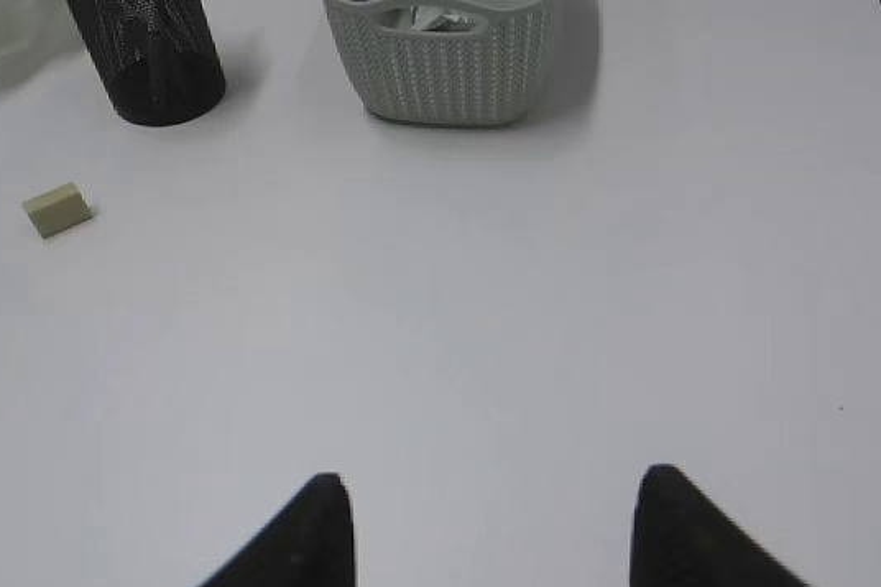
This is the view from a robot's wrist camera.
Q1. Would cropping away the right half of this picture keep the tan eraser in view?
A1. Yes.

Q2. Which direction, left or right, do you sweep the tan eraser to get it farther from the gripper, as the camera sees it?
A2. Left.

